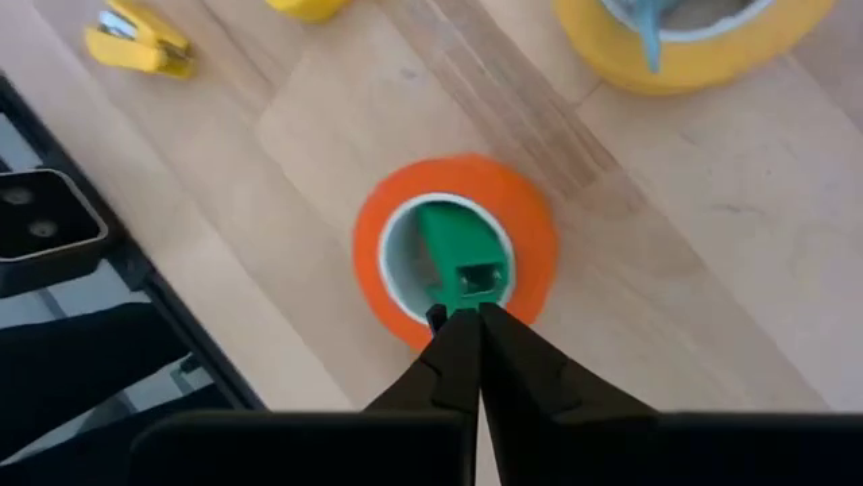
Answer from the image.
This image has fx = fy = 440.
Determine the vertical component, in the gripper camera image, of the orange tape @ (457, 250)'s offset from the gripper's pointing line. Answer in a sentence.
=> The up/down offset of the orange tape @ (457, 250) from the tool axis, in the tool frame, is 1.6 centimeters up.
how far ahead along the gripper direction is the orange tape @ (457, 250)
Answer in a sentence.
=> The forward distance from the fingertips along the gripper's pointing direction to the orange tape @ (457, 250) is 0.8 centimeters.
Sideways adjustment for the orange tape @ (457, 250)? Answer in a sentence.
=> Lining my fingers up with the orange tape @ (457, 250) takes a sideways move of 0.4 centimeters to the left.
